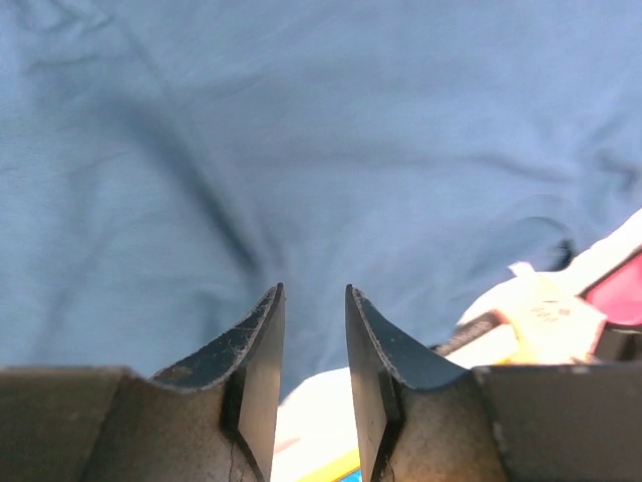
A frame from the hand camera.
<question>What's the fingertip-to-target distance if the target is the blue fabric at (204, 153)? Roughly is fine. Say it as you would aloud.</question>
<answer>Seven centimetres</answer>
